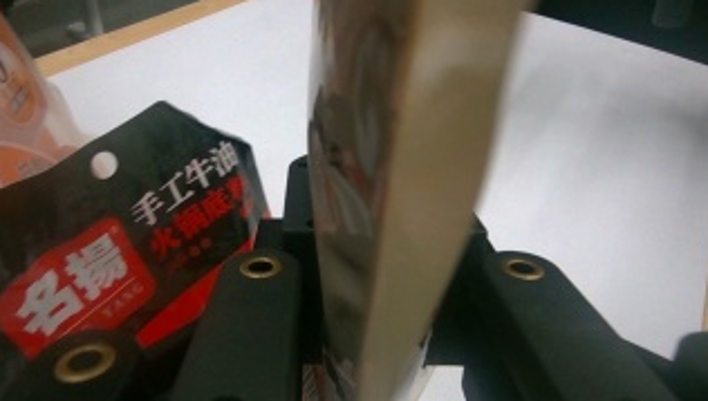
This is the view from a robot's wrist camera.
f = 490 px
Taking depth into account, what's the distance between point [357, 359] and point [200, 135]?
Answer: ~4.6 inches
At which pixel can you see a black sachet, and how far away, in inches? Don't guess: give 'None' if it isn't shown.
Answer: [95, 276], 5.6 inches
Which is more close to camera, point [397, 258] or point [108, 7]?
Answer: Point [397, 258]
